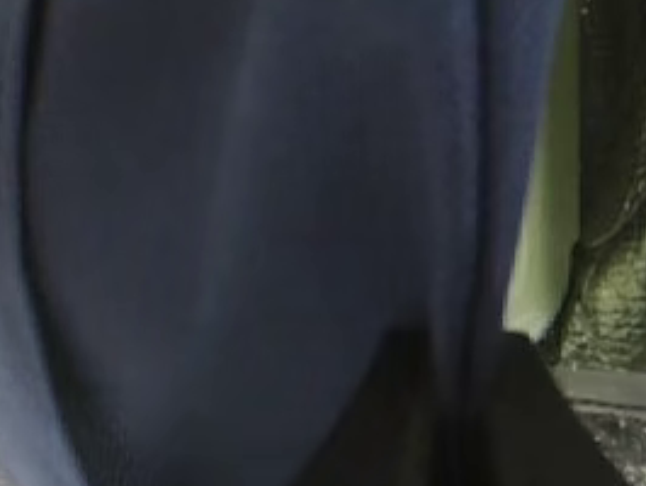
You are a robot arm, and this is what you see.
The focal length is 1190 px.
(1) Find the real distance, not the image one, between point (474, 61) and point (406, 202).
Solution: 0.017 m
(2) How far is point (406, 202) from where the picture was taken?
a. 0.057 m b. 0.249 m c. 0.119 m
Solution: c
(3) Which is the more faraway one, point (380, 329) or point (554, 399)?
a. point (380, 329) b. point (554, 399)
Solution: a
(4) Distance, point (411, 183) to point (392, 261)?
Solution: 0.009 m
